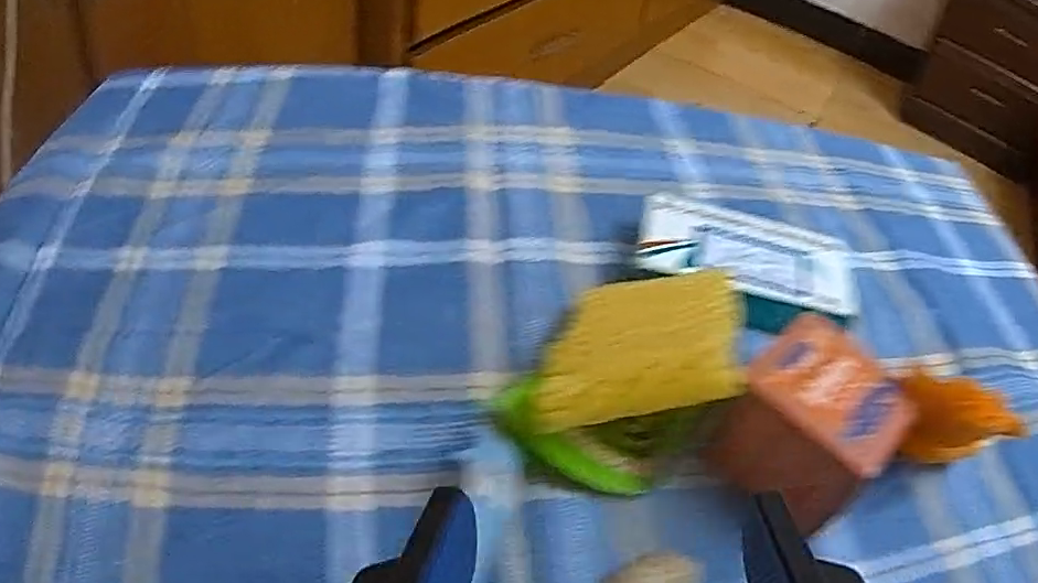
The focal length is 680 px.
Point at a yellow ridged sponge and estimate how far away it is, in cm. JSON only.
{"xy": [646, 345], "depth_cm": 19.6}
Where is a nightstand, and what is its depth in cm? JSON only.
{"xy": [1002, 52], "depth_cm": 147.4}
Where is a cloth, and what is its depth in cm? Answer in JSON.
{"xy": [193, 375], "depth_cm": 19.9}
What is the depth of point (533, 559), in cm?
18.6
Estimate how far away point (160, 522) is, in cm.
16.3
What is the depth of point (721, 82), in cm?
166.4
